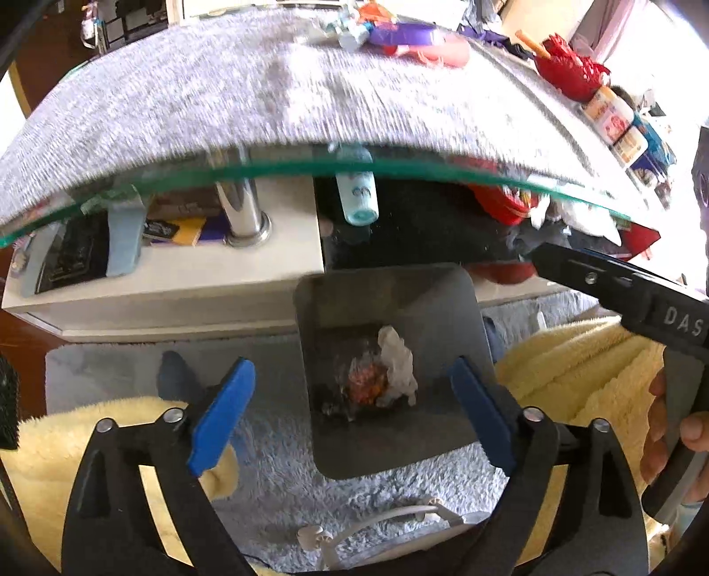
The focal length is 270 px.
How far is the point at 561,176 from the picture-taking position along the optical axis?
0.515 ft

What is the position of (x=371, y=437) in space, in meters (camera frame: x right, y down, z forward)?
(0.014, 0.132, 0.212)

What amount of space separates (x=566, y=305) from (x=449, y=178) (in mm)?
720

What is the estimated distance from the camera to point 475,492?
0.387m

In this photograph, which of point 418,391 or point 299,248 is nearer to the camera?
point 418,391

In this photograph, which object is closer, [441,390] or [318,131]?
[318,131]

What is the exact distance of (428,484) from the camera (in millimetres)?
388

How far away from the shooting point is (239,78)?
134mm

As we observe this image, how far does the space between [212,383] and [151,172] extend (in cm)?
39.5

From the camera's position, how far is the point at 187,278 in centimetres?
23.8

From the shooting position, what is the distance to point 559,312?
0.587 m

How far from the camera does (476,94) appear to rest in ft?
0.601

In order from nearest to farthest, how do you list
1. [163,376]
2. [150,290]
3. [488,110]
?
1. [488,110]
2. [150,290]
3. [163,376]

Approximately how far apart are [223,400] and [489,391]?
0.308 feet

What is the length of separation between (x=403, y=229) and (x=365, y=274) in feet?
0.300

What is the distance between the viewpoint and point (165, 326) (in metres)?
0.346

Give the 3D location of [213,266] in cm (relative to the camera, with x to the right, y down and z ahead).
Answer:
(-14.3, -1.9, 24.9)

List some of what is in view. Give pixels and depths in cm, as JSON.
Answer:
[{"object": "grey tablecloth", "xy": [275, 97], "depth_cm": 12.5}]
